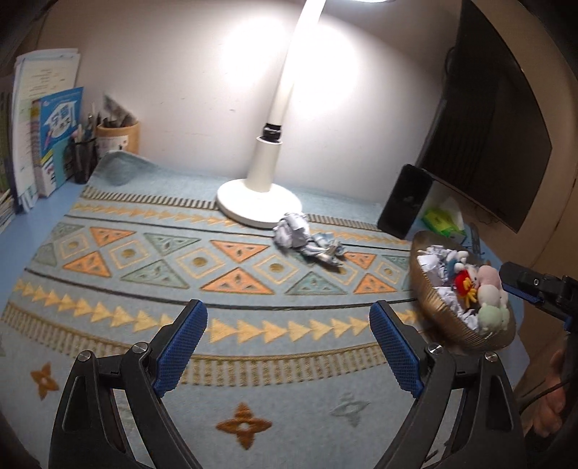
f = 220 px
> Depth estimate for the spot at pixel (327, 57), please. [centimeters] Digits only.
31.5
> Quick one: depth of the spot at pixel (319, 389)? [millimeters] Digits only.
169
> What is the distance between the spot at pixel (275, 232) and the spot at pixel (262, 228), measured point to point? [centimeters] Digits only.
3.6
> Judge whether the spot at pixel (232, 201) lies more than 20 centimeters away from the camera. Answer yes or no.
yes
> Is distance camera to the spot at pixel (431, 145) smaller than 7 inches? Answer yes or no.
no
